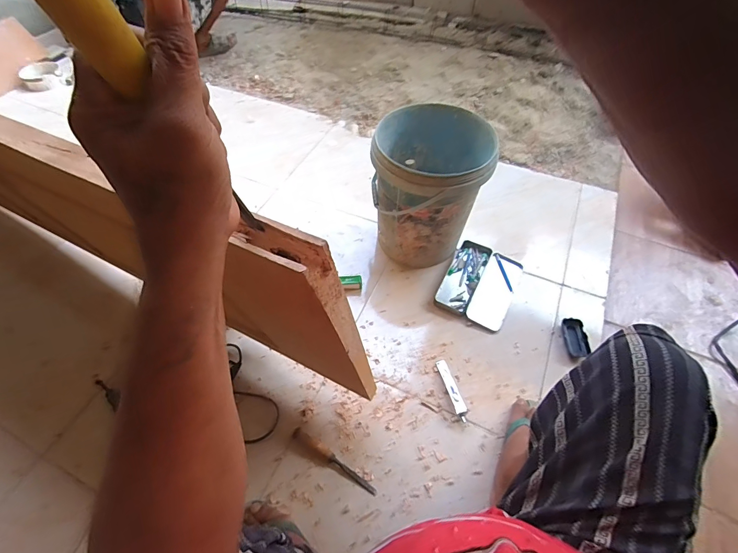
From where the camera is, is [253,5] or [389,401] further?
[253,5]

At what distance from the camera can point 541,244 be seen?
1.176 metres

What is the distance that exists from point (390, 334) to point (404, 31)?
1.951m

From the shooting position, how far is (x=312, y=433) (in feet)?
2.818

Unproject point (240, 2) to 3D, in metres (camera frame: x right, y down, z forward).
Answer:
(-0.767, -1.630, 2.177)

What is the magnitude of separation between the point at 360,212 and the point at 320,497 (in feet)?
2.708

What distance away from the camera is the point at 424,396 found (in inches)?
36.42

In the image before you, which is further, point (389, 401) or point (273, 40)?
point (273, 40)

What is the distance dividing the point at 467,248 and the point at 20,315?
1326 mm

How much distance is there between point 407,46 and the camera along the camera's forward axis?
7.052 ft

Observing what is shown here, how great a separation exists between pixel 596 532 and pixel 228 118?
5.558 ft

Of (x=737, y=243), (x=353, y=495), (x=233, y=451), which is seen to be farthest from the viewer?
(x=353, y=495)

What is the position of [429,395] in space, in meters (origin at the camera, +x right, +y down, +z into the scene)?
(0.147, 0.293, 0.926)

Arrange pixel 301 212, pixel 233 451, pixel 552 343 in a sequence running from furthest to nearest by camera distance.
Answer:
pixel 301 212 > pixel 552 343 > pixel 233 451

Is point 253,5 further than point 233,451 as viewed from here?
Yes

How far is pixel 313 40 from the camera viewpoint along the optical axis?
2.015 m

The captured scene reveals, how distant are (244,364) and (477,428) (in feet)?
1.945

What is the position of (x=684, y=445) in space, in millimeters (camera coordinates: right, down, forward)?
(335, 179, 412)

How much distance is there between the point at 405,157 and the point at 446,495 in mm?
871

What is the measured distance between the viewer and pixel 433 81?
1.931m

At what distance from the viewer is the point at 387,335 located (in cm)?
101.4

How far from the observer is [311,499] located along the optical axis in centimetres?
78.6

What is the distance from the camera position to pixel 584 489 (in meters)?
0.443
